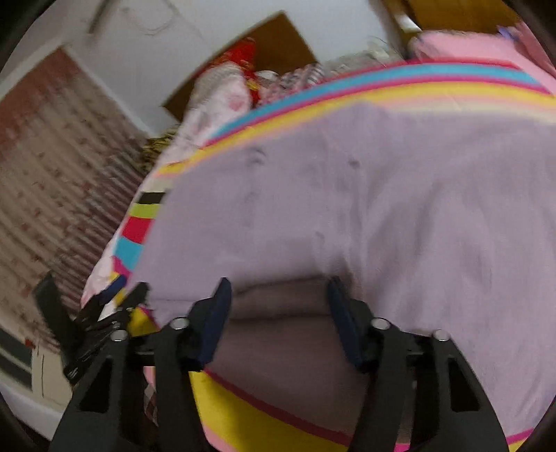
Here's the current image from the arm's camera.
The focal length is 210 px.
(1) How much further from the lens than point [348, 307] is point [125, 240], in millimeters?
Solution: 400
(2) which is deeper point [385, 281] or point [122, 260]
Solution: point [122, 260]
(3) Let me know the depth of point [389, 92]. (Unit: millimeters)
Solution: 231
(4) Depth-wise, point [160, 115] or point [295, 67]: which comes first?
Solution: point [295, 67]
